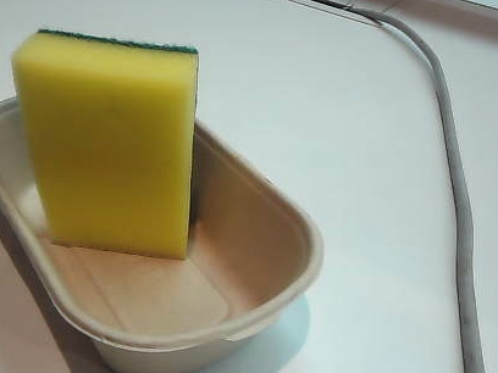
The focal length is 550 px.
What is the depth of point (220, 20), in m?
0.539
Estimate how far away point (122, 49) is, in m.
0.220
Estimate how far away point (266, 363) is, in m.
0.238
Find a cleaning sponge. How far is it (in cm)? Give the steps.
Pixel: (108, 106)
Edge pixels: (27, 139), (190, 148)
Size in the image = sqrt((190 - 27)**2 + (148 - 139)**2) = 163 px
True size ~ 6.9 cm
Depth = focal length * true size / size in the image = 550 * 6.9 / 163 = 23.3 cm
